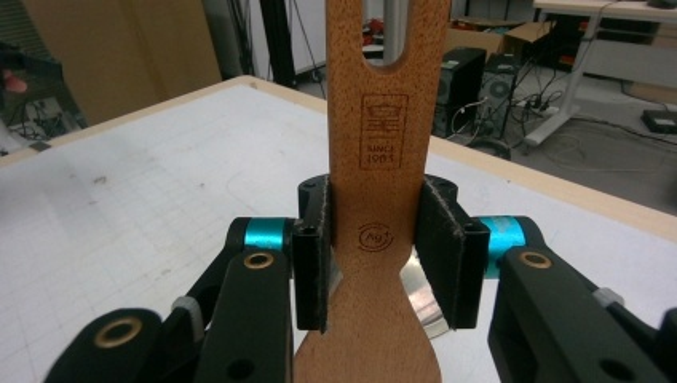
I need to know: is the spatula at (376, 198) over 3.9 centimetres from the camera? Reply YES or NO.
YES
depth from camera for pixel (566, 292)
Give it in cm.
I'd say 5.8 centimetres.
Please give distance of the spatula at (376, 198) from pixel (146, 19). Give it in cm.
Looks like 206.7 centimetres.
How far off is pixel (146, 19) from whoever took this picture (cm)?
I'd estimate 171.1 centimetres.
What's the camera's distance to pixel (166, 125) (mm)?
Somewhere near 618 millimetres.
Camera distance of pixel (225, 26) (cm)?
221.8 centimetres.
